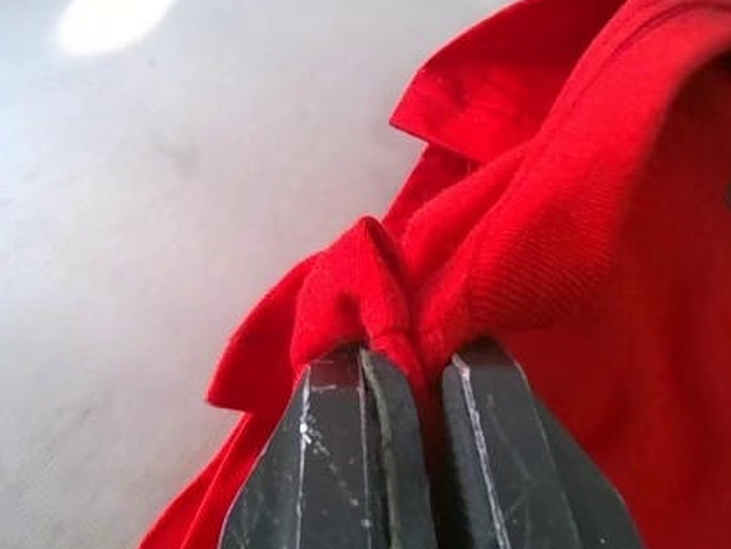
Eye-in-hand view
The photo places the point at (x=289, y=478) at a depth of 62 millimetres.
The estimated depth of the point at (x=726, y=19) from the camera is 144 millimetres.
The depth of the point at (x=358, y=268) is 89 millimetres.
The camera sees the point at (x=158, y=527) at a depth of 124 millimetres.
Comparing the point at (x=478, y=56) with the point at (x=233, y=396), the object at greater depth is the point at (x=478, y=56).
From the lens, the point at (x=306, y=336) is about 88 millimetres away.
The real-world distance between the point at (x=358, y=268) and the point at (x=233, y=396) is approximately 49 millimetres.
